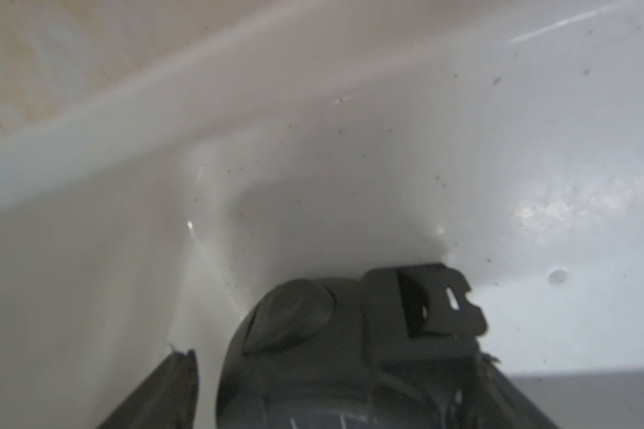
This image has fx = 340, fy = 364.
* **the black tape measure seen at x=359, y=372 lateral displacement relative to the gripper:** Right: 0.010 meters
